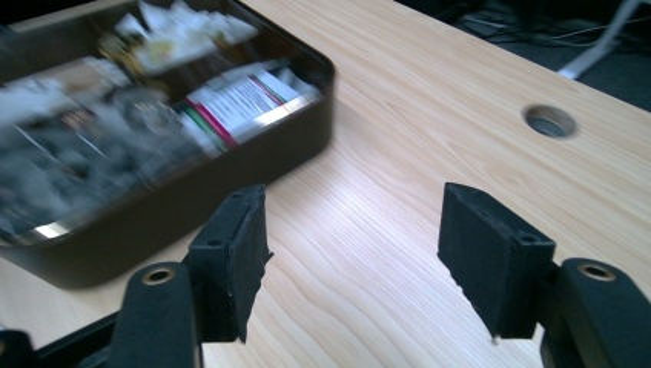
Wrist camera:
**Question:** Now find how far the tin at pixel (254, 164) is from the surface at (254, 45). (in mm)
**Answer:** 152 millimetres

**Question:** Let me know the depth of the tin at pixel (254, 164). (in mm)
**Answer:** 239 millimetres

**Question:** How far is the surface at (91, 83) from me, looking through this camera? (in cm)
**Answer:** 26.4 centimetres

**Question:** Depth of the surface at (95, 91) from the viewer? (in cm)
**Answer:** 25.6 centimetres

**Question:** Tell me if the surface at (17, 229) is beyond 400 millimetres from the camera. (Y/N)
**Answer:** N

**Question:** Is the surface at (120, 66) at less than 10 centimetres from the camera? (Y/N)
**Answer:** N

